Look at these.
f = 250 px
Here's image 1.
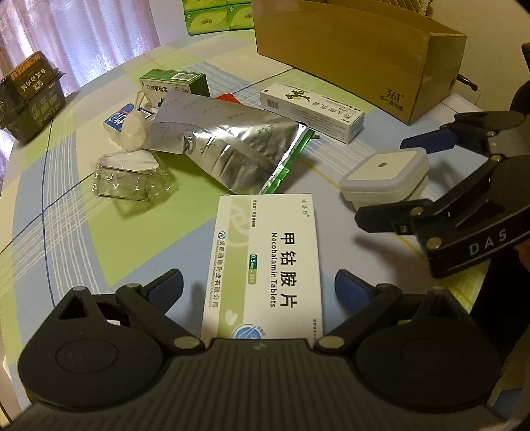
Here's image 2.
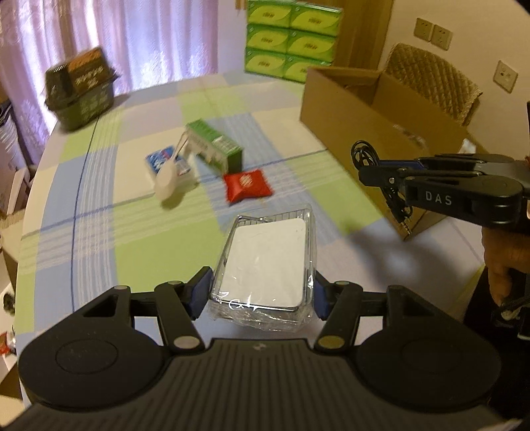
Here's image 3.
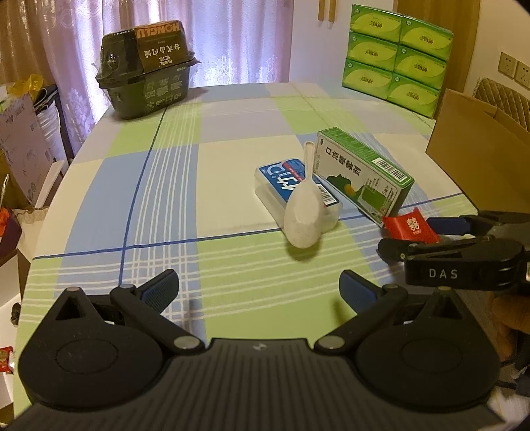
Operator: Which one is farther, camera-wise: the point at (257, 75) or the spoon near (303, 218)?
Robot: point at (257, 75)
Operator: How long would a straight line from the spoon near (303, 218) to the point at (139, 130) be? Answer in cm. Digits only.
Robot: 33.0
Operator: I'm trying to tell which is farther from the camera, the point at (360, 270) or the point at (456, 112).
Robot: point at (456, 112)
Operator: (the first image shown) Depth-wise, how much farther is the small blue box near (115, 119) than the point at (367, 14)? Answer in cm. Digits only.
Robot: 7.3
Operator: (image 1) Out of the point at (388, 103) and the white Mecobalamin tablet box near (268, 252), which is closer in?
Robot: white Mecobalamin tablet box near (268, 252)
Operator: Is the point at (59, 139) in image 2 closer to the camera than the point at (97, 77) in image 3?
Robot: No
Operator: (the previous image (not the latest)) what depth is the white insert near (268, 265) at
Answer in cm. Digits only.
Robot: 14.3
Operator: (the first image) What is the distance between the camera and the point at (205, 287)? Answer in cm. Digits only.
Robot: 17.5
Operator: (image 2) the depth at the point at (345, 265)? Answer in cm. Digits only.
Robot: 29.4
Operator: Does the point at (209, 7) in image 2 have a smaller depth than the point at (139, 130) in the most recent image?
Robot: No
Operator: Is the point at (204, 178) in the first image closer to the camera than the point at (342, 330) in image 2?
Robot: No
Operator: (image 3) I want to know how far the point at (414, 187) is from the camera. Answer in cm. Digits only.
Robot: 29.2
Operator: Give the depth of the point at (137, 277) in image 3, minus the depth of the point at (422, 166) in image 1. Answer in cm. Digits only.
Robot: 3.3
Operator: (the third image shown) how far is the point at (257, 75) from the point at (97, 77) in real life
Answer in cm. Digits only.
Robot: 117.0
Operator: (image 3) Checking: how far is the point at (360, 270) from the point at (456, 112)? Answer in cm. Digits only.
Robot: 30.5
